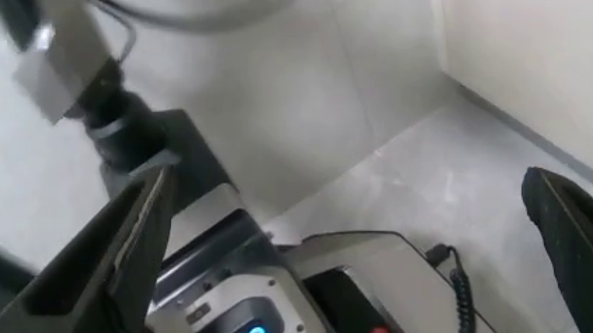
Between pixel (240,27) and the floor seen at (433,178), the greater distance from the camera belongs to the floor seen at (433,178).
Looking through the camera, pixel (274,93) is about 913 mm away.
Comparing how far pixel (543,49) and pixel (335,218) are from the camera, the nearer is pixel (543,49).
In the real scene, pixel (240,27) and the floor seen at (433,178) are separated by 509 mm, point to point.
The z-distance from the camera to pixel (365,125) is 1073 mm.
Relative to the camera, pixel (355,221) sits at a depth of 1016 mm.
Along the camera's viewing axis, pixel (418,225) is 939 mm out.
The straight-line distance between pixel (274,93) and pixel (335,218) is 324 mm.
